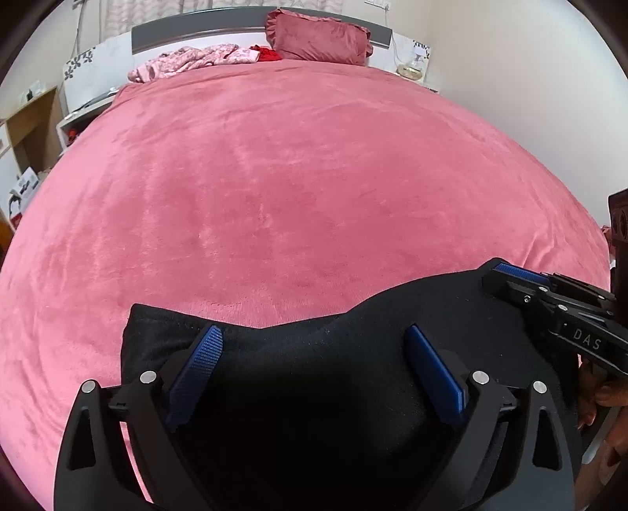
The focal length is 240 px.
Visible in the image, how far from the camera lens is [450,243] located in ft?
0.582

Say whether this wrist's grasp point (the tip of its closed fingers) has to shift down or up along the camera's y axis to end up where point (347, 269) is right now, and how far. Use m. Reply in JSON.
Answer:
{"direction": "up", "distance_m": 0.031}

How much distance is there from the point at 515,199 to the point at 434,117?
12.58 inches

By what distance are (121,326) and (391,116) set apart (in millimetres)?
493

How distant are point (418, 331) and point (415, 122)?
448mm

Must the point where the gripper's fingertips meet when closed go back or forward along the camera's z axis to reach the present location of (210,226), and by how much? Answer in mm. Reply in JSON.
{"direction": "forward", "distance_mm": 24}

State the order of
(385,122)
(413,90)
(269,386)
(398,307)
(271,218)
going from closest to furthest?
1. (269,386)
2. (398,307)
3. (271,218)
4. (385,122)
5. (413,90)

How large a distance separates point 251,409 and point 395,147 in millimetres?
312

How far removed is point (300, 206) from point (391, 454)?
6.45 inches

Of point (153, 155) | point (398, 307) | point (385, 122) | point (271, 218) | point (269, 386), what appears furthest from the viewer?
point (385, 122)

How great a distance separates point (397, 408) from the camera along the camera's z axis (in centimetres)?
8.5

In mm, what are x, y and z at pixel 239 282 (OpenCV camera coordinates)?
(-42, 12, 131)

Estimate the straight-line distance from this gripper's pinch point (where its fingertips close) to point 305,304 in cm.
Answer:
1.3

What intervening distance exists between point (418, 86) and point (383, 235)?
132.2cm

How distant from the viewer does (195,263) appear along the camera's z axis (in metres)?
0.135

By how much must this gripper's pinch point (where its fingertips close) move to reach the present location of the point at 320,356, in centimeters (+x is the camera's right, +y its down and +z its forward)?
(0.3, 0.7, -2.9)

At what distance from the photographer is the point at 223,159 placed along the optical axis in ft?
0.687

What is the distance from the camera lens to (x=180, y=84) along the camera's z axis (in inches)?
19.09

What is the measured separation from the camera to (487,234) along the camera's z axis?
0.648ft

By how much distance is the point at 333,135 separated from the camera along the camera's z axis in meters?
0.270

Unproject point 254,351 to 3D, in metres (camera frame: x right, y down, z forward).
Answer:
(-0.028, 0.041, 0.104)

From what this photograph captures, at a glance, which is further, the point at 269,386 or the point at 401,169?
the point at 401,169

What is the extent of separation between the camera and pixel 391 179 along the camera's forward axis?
22.0cm

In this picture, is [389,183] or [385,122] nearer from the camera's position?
[389,183]

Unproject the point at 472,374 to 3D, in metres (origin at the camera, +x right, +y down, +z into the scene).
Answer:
(0.056, 0.040, 0.066)

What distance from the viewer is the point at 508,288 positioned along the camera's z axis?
0.405 ft

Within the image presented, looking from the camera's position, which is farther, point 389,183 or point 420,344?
point 389,183
